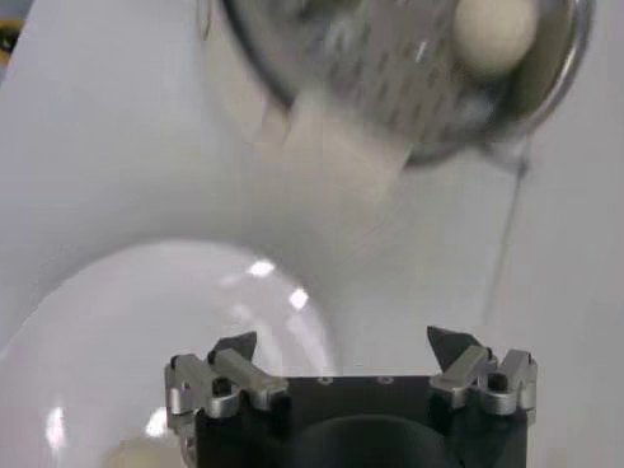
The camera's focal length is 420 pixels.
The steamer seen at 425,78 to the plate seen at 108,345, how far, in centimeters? 36.7 centimeters
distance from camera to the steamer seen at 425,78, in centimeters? 35.0 centimeters
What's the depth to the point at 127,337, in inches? 15.4 inches
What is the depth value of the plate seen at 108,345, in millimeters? 386 millimeters
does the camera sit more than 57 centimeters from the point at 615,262 nope
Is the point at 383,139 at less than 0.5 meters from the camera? yep
